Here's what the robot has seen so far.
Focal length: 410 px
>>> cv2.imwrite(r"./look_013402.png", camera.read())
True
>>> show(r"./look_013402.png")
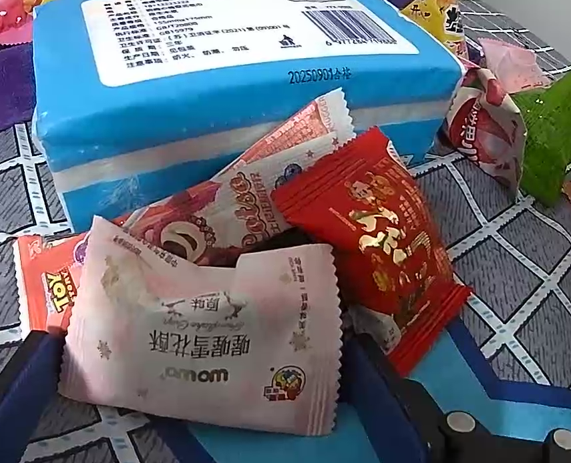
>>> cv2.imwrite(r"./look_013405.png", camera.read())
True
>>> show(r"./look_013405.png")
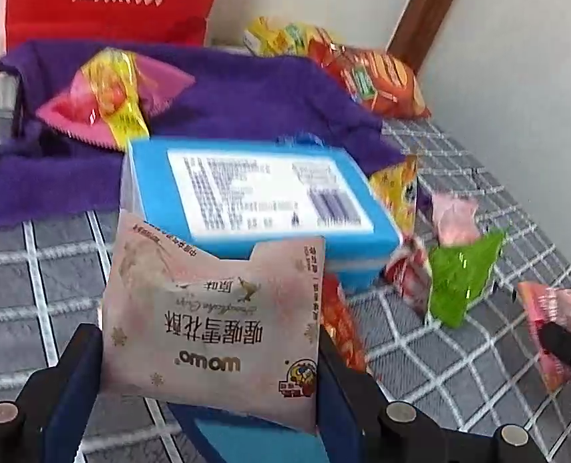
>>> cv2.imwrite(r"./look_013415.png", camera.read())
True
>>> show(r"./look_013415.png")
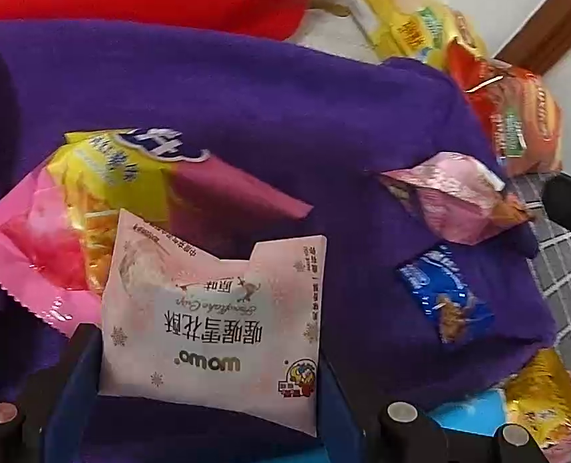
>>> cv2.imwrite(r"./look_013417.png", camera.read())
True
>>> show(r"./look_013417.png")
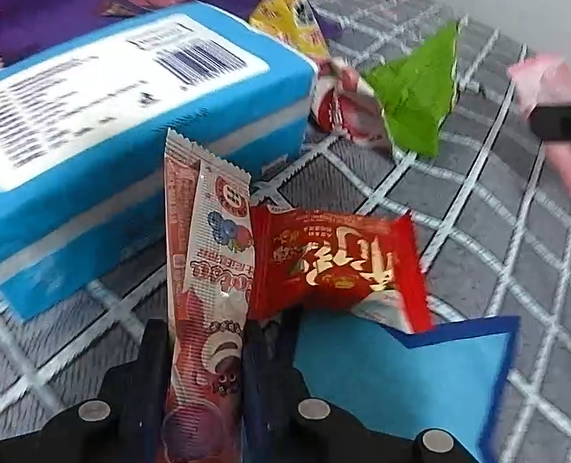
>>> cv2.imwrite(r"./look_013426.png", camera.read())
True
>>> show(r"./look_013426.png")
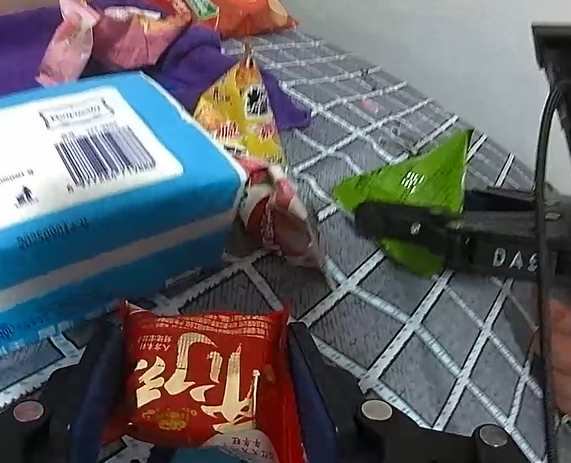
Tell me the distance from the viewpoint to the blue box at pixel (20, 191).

0.105 meters or so.

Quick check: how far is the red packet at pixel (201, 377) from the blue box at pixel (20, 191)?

Roughly 0.078 meters.

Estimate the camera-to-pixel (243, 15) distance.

I'd say 0.407 meters.

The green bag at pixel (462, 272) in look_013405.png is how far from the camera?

Roughly 0.291 meters.

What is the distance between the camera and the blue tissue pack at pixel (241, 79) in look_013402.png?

Approximately 0.108 meters.

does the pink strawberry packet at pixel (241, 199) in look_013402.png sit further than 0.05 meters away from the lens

yep

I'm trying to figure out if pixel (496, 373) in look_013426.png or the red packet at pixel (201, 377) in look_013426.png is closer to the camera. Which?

Looks like the red packet at pixel (201, 377) in look_013426.png.

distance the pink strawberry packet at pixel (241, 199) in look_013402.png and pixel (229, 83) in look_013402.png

Roughly 0.033 meters.

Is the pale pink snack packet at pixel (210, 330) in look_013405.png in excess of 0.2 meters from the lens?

nope

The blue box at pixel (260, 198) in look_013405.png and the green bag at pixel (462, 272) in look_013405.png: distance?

Just about 0.172 meters.

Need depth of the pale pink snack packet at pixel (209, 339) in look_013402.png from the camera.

It's about 0.095 meters away.

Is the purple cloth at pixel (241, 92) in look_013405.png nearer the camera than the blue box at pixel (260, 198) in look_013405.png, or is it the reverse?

Going with the blue box.

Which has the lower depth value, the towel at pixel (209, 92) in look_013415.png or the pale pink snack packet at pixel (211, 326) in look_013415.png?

Going with the pale pink snack packet.

